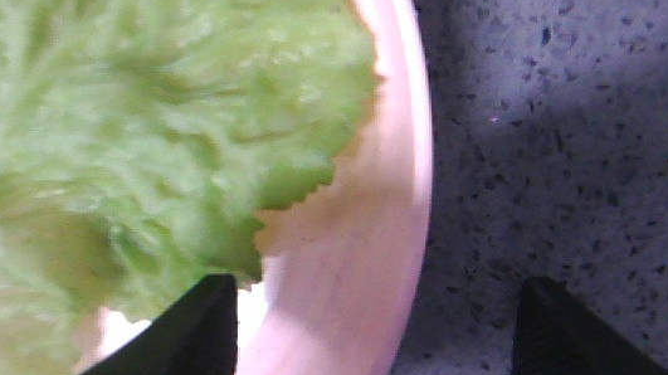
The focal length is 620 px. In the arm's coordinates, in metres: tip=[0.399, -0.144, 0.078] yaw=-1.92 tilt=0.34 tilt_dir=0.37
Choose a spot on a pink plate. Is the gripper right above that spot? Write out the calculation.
Pink plate: pixel (344, 254)
Going straight down, the gripper lands at: (381, 322)
Offset right in the picture ≈ -0.009 m
Offset up in the picture ≈ 0.011 m
Picture right, in the arm's axes = (cos(yaw), sin(yaw)) = (cos(-1.92), sin(-1.92)) = (-0.342, -0.940)
Picture up, in the arm's axes = (-sin(yaw), cos(yaw)) = (0.940, -0.342)
Move = offset right × picture right + offset up × picture up = -0.009 × (-0.342, -0.940) + 0.011 × (0.940, -0.342) = (0.013, 0.005) m
Target = tip + move = (0.399, -0.144) + (0.013, 0.005) = (0.412, -0.139) m
Length of the move = √(0.013² + 0.005²) = 0.014 m
Lined up (within 0.02 m)? 0.014 < 0.02, so yes
